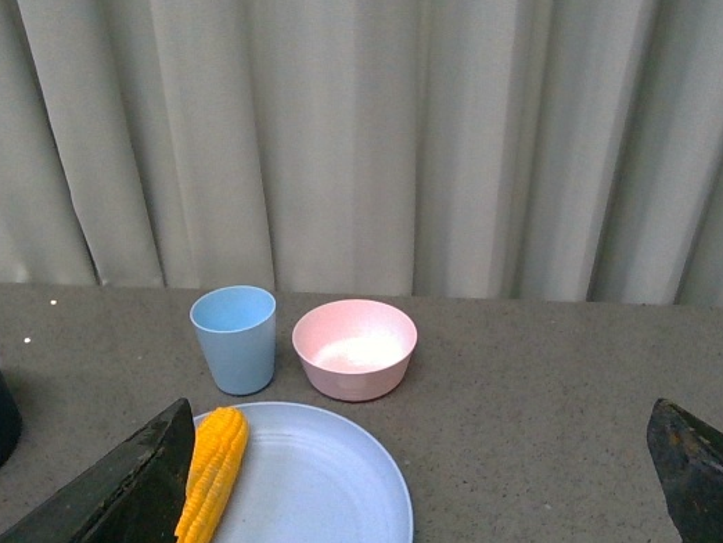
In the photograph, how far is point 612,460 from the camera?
1.469ft

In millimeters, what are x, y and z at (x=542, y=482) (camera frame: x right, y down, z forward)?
(143, 167, 429)

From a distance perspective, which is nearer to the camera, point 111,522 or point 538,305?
point 111,522

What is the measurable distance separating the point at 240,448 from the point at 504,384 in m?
0.260

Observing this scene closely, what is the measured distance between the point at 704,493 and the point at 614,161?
0.576 m

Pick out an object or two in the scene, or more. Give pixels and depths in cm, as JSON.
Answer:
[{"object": "curtain", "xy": [337, 115], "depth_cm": 57.8}]

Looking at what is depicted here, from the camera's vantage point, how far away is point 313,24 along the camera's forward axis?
53.9cm

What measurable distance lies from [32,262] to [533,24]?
65.0cm

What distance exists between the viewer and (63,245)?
0.682m

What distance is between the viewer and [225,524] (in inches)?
15.47

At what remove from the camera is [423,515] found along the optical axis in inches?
15.91

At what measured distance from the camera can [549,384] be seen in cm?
53.4

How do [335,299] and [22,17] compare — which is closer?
[22,17]

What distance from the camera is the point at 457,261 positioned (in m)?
0.672

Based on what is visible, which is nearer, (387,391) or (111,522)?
(111,522)

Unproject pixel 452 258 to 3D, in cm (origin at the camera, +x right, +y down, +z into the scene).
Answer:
(11.1, -1.6, 67.3)

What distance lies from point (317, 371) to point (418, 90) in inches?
12.28

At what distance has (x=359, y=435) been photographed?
439mm
